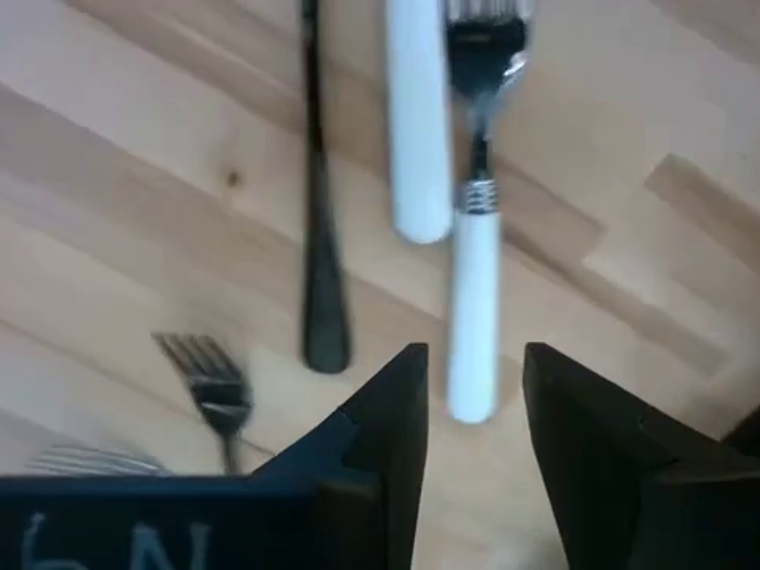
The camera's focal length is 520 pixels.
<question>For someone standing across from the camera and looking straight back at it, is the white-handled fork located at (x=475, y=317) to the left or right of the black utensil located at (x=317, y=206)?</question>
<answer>left</answer>
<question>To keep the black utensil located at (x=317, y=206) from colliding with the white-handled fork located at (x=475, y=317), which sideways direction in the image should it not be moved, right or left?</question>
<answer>right</answer>
